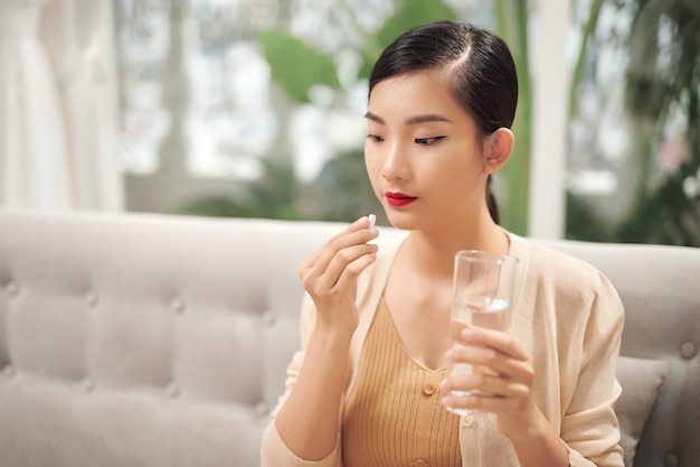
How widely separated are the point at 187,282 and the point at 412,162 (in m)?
0.87

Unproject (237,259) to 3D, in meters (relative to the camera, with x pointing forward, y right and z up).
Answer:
(1.72, -0.27, -0.06)

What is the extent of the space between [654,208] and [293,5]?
2052 mm

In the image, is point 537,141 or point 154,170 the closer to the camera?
point 537,141

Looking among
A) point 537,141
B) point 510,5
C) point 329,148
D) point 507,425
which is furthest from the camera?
point 329,148

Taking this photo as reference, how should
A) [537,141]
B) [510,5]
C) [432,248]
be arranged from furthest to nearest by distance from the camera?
[510,5]
[537,141]
[432,248]

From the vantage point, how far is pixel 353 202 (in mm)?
3729

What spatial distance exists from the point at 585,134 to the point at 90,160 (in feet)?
7.33

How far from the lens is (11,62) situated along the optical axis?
2791 mm

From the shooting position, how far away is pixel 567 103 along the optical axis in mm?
2740

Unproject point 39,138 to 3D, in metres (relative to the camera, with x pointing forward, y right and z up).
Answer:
(2.88, -1.26, 0.39)

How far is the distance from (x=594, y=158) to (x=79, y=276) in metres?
2.21

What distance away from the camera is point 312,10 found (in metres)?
3.66

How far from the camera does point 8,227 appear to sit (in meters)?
1.89

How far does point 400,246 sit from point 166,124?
9.64 ft

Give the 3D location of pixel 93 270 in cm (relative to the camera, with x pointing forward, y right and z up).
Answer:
(182, -66, -9)

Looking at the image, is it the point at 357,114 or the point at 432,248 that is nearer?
the point at 432,248

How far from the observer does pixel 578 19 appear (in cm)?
294

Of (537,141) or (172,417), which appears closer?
(172,417)

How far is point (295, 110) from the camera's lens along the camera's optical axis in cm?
383

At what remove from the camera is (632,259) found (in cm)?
147

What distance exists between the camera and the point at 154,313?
5.81 ft

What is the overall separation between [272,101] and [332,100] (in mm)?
365
